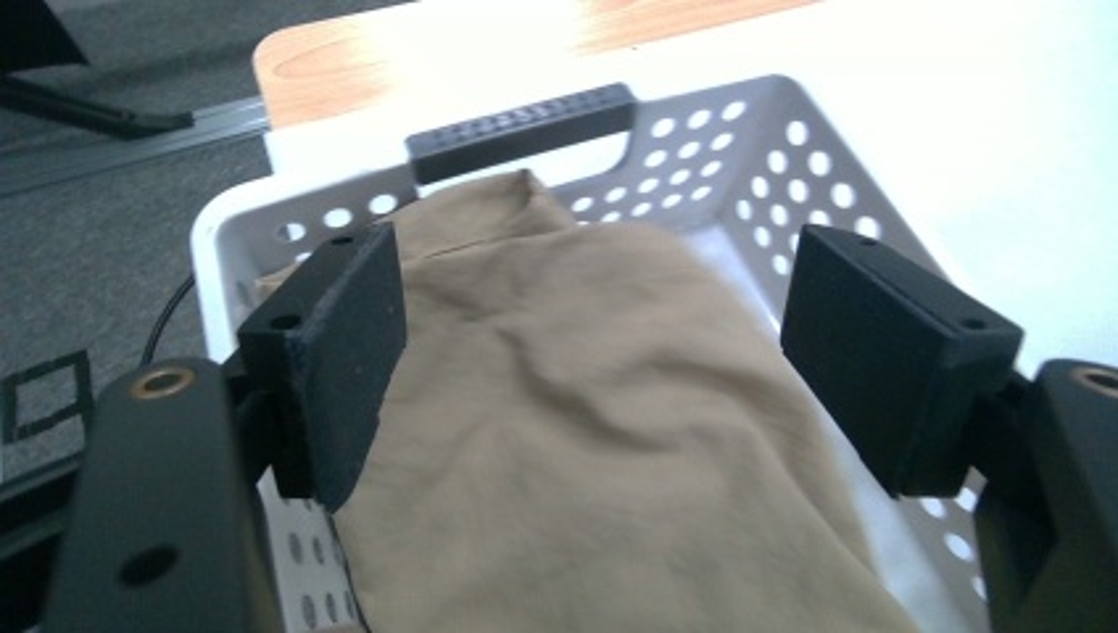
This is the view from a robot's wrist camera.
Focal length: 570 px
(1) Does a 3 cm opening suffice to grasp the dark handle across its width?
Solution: Yes.
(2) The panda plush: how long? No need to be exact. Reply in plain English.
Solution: No panda plush in view, so I can't say.
